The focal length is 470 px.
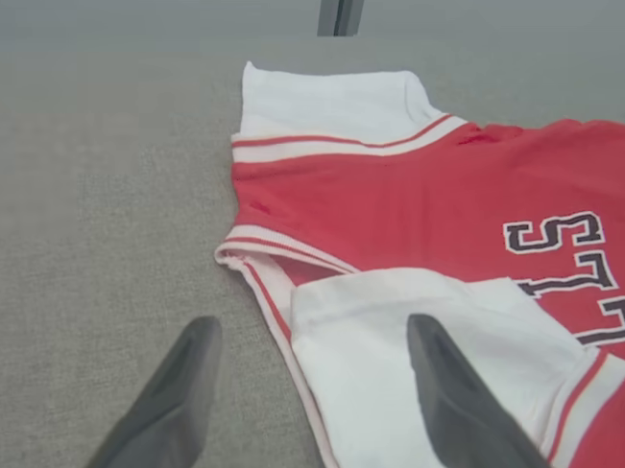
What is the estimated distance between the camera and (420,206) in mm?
252

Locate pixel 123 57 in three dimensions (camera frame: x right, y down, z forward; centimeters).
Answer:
(-13.3, -12.4, 33.8)

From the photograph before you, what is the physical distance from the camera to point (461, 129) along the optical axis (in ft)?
0.97

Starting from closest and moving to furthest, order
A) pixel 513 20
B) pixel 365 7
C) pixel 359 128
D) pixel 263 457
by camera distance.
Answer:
pixel 263 457 → pixel 359 128 → pixel 365 7 → pixel 513 20

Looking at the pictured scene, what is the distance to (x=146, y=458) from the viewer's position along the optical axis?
0.219 ft

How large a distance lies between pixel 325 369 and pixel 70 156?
17.8 centimetres

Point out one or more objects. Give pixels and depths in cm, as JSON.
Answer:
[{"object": "garment", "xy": [524, 198], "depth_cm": 27.1}]

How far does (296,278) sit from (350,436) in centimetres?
7.6

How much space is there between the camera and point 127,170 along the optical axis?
0.25 m

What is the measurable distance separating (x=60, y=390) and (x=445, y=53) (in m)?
0.40

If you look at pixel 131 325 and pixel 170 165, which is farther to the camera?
pixel 170 165

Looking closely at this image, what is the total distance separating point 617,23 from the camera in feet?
2.86

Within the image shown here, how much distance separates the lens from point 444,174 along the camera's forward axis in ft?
0.89

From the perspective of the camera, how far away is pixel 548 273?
23.7 centimetres

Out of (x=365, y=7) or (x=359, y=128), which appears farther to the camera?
(x=365, y=7)

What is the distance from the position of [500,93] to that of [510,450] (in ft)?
1.17

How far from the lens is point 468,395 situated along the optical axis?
0.08 meters

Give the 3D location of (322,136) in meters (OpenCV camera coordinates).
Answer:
(0.005, -0.053, 0.261)
